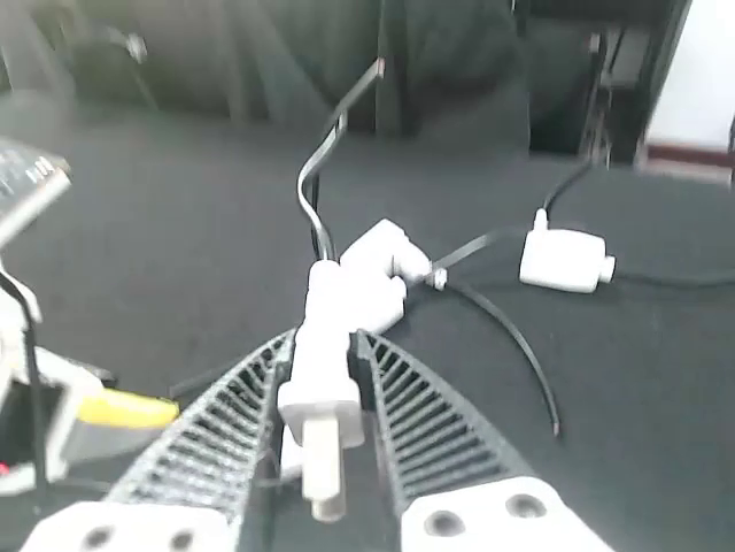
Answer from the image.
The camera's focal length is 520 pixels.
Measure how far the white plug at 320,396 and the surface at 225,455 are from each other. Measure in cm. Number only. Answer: 2.7
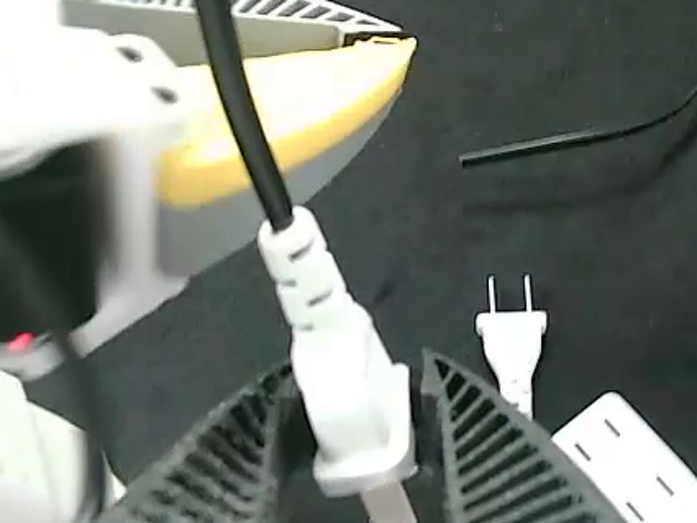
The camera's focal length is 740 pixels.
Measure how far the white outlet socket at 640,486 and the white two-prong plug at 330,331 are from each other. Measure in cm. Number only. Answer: 14.4
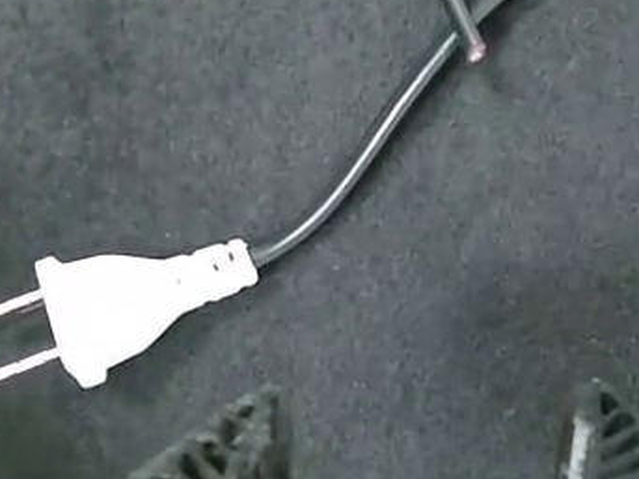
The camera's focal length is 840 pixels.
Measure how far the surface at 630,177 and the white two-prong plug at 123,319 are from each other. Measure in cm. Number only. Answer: 9.7
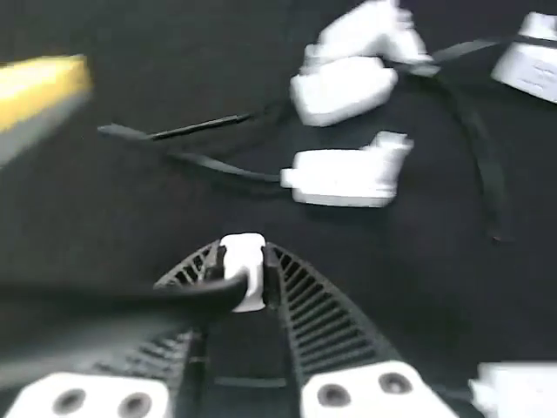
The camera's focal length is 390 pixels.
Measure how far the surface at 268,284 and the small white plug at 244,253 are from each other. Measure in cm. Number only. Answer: 1.2
